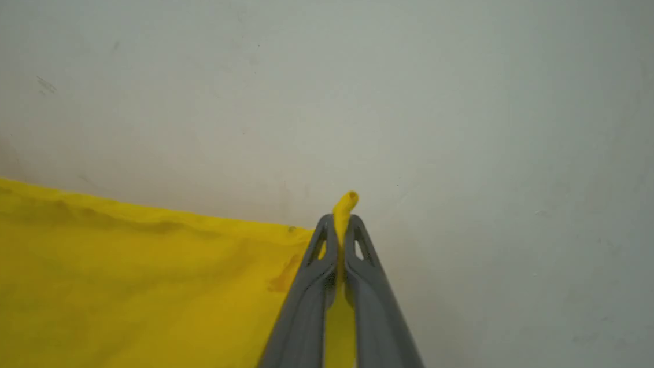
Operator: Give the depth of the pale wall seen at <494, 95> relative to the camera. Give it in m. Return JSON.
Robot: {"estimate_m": 0.161}
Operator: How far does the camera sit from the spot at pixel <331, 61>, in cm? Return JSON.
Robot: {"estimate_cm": 16.9}
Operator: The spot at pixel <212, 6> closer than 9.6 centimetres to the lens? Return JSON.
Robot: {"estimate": false}
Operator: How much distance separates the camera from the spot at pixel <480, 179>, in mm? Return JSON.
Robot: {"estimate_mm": 170}
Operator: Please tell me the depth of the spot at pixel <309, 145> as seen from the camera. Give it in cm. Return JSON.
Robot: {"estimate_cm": 17.9}
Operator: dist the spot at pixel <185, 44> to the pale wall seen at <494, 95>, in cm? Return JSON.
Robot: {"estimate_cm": 18.8}
